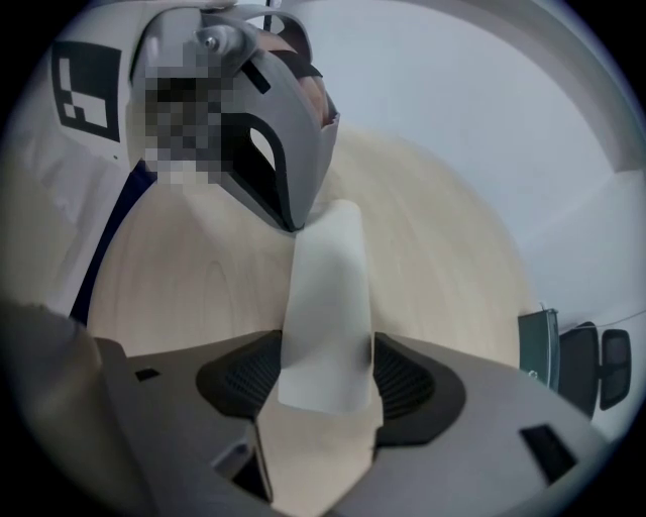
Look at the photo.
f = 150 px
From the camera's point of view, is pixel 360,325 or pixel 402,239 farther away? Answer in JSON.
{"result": "pixel 402,239"}
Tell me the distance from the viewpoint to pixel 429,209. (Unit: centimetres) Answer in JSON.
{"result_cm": 21.4}
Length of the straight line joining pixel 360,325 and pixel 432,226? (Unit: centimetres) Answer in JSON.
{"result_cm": 19.0}
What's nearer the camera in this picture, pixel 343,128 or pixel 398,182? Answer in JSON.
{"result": "pixel 398,182"}
